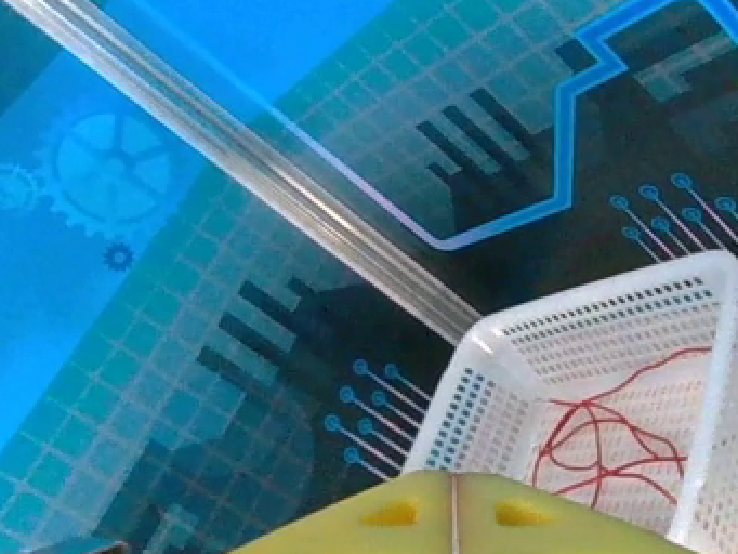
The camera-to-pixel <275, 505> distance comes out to 926 mm.
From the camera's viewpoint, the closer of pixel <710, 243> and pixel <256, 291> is pixel <710, 243>.
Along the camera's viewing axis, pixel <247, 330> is 945 mm out.
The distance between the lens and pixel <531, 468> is 838 mm.
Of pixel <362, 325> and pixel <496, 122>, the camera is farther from pixel <362, 325>.
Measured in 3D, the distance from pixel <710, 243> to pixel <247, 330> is 491 mm.
